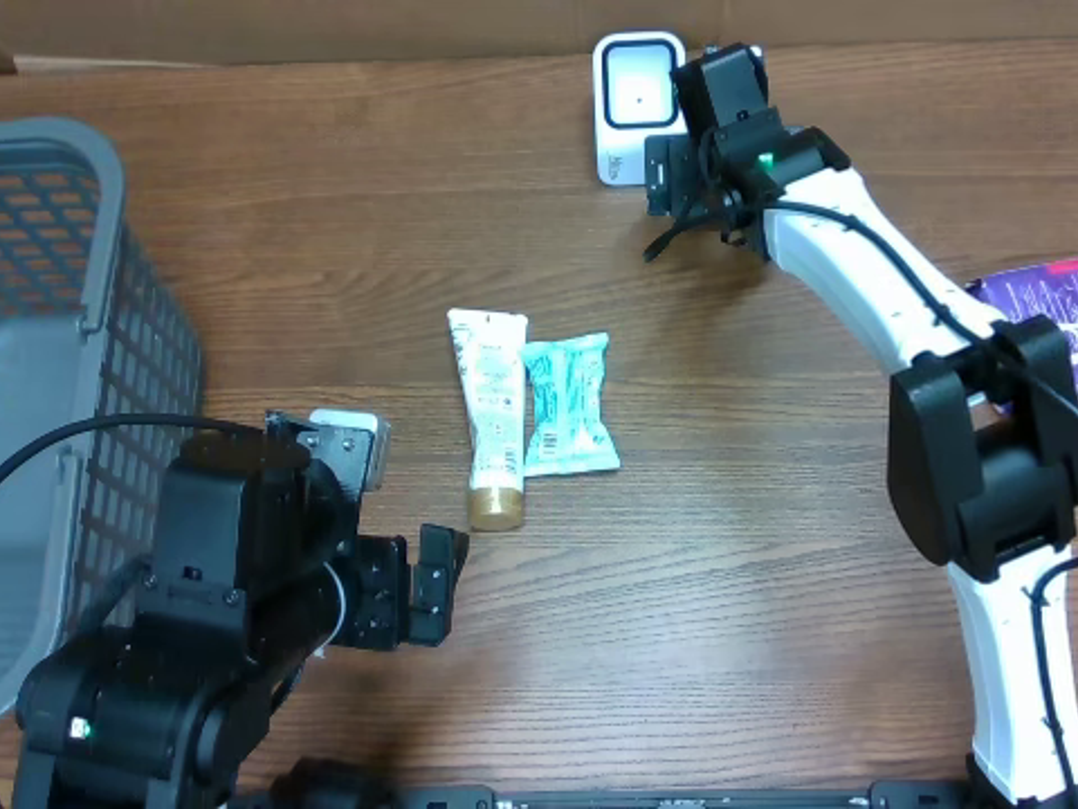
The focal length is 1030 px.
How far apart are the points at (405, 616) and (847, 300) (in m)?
0.32
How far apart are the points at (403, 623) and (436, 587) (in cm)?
2.7
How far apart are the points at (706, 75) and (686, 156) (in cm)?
14.0
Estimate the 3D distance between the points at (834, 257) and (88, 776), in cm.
46.9
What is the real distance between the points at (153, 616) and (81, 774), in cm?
7.4
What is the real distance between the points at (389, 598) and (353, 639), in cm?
3.4
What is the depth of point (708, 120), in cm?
74.4
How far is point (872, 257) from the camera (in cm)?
60.5
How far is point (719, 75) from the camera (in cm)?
71.6
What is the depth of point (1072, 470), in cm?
56.1
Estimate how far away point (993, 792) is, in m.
0.68
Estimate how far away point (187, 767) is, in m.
0.39
